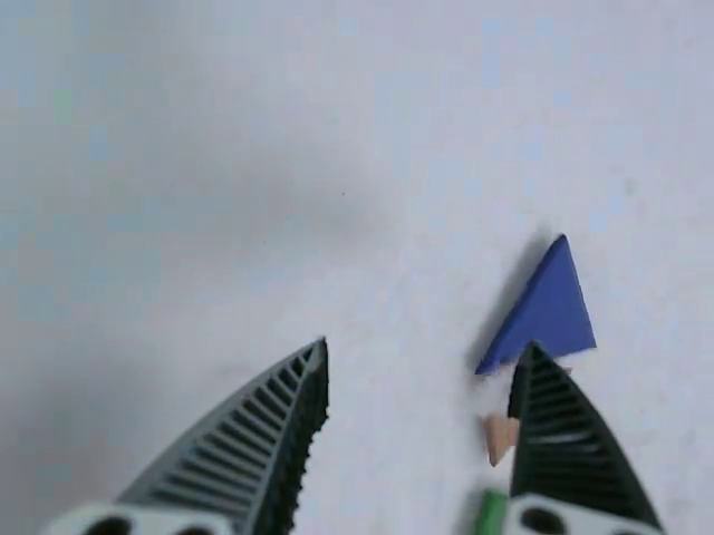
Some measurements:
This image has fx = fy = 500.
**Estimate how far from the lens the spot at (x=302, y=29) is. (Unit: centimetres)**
It's roughly 20.0 centimetres from the lens.

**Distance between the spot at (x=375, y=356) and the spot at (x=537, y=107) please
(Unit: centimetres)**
Around 11.6 centimetres, point to point.

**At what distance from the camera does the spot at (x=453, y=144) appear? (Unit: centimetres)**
I'd estimate 19.7 centimetres.

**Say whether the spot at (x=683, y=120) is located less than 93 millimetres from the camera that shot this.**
No

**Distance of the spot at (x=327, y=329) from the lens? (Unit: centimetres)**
19.0 centimetres or so.

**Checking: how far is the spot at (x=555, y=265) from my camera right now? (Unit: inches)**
7.3 inches.

